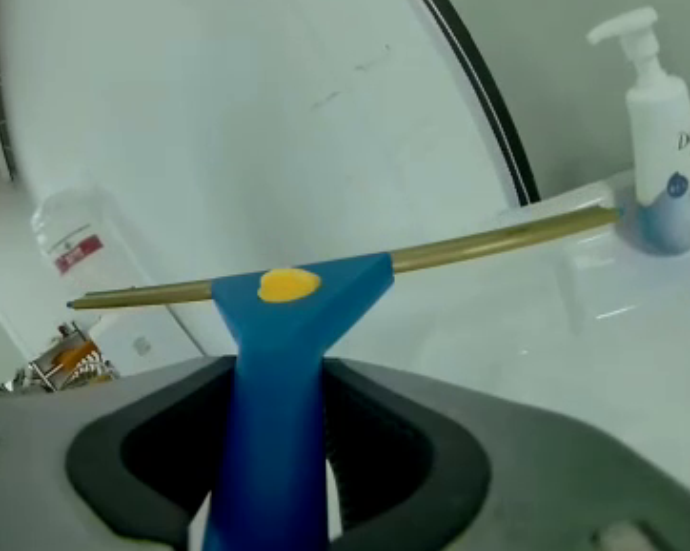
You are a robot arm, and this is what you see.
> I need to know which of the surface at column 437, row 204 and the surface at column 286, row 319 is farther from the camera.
surface at column 437, row 204
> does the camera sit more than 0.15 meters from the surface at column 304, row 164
Yep.
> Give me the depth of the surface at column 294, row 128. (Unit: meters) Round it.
0.31
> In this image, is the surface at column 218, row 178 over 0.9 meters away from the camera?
Nope.
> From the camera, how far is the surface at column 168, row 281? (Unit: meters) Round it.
0.81
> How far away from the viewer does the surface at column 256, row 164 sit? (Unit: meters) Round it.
0.37
